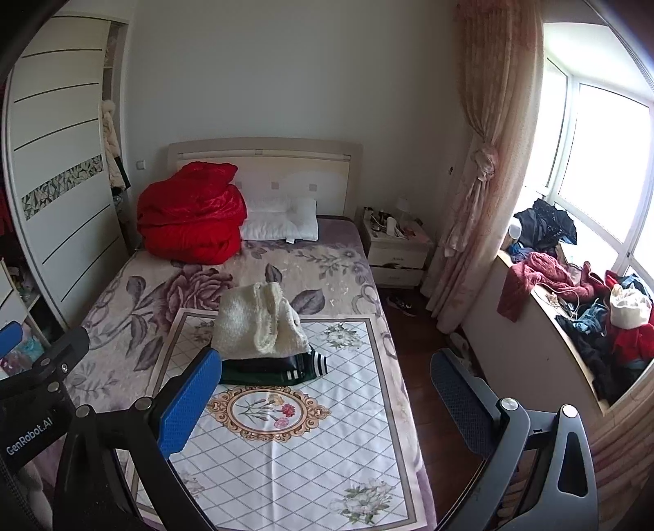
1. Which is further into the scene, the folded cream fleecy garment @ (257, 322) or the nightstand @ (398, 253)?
The nightstand
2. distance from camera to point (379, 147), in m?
1.692m
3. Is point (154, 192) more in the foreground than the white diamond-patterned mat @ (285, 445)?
No
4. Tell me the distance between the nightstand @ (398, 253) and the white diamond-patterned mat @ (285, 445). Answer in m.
1.502m
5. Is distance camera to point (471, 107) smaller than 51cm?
No
